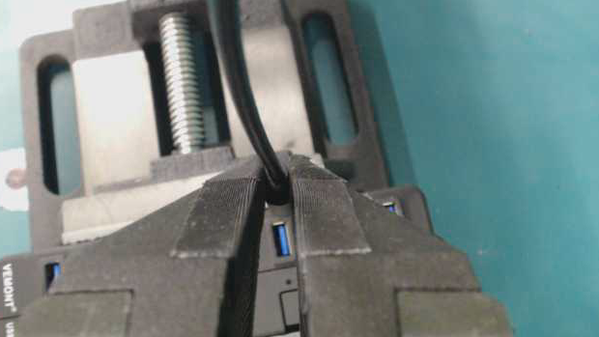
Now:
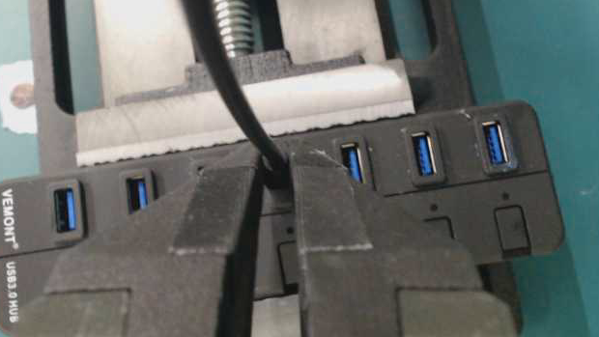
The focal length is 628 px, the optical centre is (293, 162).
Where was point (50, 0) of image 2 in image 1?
[39, 99]
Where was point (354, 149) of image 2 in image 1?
[282, 226]
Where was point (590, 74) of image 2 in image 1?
[484, 154]
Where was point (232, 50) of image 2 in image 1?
[188, 146]
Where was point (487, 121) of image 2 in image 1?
[386, 202]
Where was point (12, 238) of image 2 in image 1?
[10, 303]
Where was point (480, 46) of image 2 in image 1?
[395, 132]
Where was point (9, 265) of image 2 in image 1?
[8, 325]
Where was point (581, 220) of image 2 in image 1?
[478, 275]
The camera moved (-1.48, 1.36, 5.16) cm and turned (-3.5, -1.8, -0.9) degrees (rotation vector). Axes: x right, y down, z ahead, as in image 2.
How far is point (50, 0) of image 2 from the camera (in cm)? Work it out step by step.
Match in image 1: (39, 99)
Lens distortion: small
Corrected for the turn = (39, 99) rotated by (3.5, 1.8, 0.9) degrees = (61, 57)
Shift in y = 57 - 0 = 57 px
Pixels from centre = 57 - 162 = -105 px
Depth = (focal length * move down - pixels from centre * move ahead) / shift = (628 * 1.36 - (-105) * 5.16) / 57 = (854.08 - (-541.8)) / 57 = 1395.88 / 57 = 24.5 cm
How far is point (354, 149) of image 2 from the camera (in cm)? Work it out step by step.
Match in image 1: (282, 226)
Lens distortion: small
Corrected for the turn = (282, 226) rotated by (3.5, 1.8, 0.9) degrees = (301, 187)
Shift in x = 301 - 354 = -53 px
Pixels from centre = 301 - 293 = 8 px
Depth = (focal length * move right - pixels from centre * move ahead) / shift = (628 * (-1.48) - 8 * 5.16) / (-53) = (-929.44 - 41.28) / (-53) = -970.72 / (-53) = 18.3 cm
